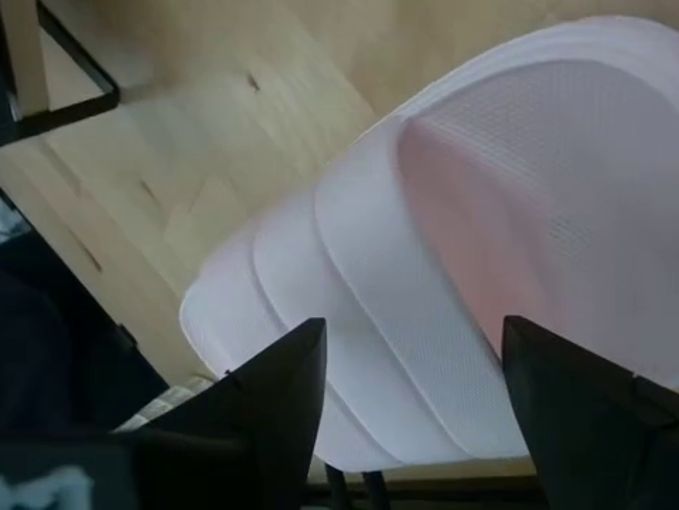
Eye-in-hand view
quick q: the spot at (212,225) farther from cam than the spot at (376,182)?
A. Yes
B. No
A
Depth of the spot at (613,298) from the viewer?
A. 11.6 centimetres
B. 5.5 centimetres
A
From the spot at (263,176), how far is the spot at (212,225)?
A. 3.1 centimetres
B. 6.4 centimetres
B
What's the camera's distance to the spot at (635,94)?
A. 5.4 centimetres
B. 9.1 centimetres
B
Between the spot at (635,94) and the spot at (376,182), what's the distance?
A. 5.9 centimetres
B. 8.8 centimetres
A
